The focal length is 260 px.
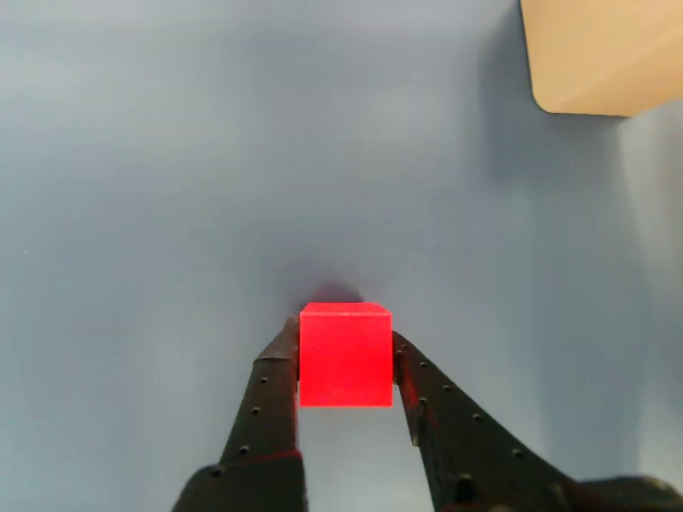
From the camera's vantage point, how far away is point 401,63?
0.518 ft

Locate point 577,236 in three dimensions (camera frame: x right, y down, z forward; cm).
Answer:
(16.0, -1.3, 17.1)

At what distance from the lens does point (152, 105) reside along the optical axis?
5.66 inches

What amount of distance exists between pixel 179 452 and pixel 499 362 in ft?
0.64

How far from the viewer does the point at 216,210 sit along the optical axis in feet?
0.48

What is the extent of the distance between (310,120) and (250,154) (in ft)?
0.13

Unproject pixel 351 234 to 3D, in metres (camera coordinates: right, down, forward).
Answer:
(0.011, -0.013, 0.155)

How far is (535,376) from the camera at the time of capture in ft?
0.55

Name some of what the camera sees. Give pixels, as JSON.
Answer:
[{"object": "red cube", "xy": [345, 355]}, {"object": "worktop", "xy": [160, 160]}]

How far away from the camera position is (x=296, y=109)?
0.15 meters

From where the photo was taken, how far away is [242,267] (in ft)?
0.49

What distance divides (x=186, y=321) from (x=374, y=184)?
0.434 ft

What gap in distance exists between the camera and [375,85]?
0.512ft

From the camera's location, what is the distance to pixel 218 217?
0.15 meters

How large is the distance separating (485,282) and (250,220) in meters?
0.15
